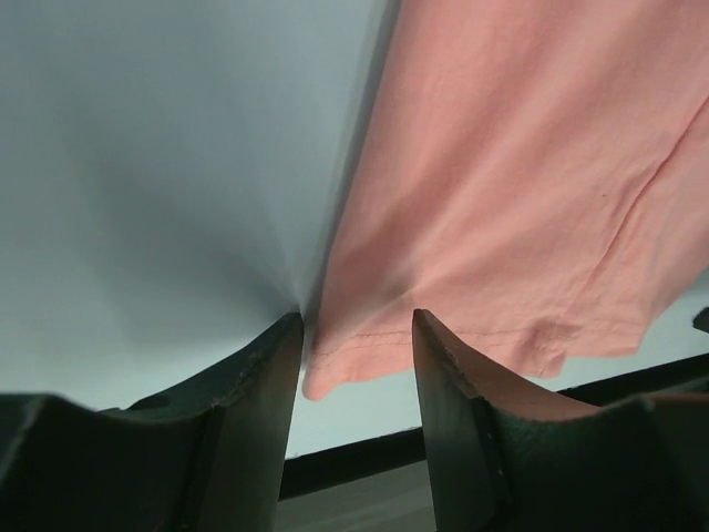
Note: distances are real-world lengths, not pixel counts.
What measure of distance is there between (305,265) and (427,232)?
40 millimetres

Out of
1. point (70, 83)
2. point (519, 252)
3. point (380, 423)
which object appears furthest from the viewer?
point (380, 423)

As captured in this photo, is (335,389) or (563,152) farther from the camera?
(335,389)

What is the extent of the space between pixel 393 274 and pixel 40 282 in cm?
10.0

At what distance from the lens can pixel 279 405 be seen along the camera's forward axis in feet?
0.374

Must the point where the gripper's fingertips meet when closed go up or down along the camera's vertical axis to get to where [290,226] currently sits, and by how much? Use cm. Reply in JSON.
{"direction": "up", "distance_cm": 2.9}

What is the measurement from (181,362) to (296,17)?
108mm

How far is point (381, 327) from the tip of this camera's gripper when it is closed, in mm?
17

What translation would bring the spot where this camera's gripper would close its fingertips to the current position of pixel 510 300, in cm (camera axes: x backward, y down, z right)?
(-2.3, -0.3, 6.4)

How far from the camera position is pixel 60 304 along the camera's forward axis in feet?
0.370

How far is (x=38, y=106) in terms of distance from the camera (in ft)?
0.283

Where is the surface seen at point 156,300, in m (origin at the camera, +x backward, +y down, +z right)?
(-0.124, 0.011, -0.058)

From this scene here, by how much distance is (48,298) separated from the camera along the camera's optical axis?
0.111 m

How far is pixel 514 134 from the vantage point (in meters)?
0.128

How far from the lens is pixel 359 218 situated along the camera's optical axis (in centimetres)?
12.9

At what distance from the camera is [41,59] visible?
0.082 m

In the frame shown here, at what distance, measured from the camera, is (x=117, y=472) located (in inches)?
1.78

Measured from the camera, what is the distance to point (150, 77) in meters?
0.091

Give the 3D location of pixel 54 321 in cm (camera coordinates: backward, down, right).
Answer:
(-11.5, 1.6, -8.2)

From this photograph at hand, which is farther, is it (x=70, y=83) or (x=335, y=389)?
(x=335, y=389)

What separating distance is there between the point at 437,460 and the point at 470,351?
0.029m

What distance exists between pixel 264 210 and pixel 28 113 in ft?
0.179

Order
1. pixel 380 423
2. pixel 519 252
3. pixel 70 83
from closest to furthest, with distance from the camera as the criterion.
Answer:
1. pixel 70 83
2. pixel 519 252
3. pixel 380 423

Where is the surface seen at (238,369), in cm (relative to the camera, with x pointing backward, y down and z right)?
(-9.2, 2.3, -2.5)

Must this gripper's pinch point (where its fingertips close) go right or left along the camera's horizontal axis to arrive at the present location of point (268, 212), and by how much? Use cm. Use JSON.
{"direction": "left", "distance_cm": 2.3}

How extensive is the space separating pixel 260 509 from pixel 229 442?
0.108 ft

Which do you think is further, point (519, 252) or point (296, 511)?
point (296, 511)
